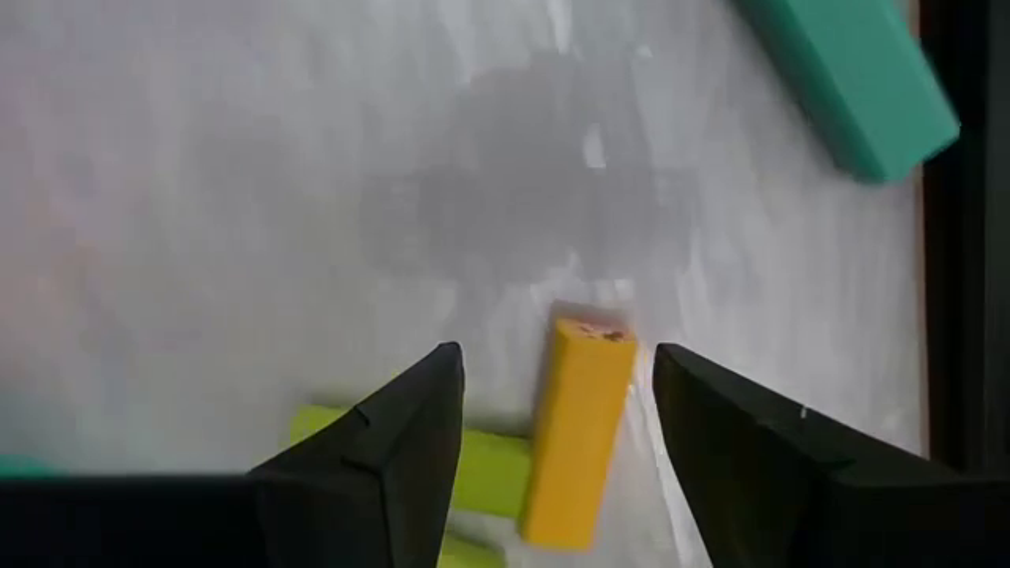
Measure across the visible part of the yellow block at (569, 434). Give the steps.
Real size: about 2.5 cm
Edge pixels: (537, 429), (613, 443)
Apparent size = sqrt((613 - 537)^2 + (443 - 429)^2) = 77 px
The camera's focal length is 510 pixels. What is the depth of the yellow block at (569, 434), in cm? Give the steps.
Distance from the camera = focal length * real size / apparent size = 510 * 2.5 / 77 = 16.6 cm
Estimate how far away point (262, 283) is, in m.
0.16
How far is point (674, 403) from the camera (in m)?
0.09
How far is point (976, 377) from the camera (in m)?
0.16
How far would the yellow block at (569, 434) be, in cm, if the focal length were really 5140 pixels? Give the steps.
Distance from the camera = focal length * real size / apparent size = 5140 * 2.5 / 77 = 166.9 cm
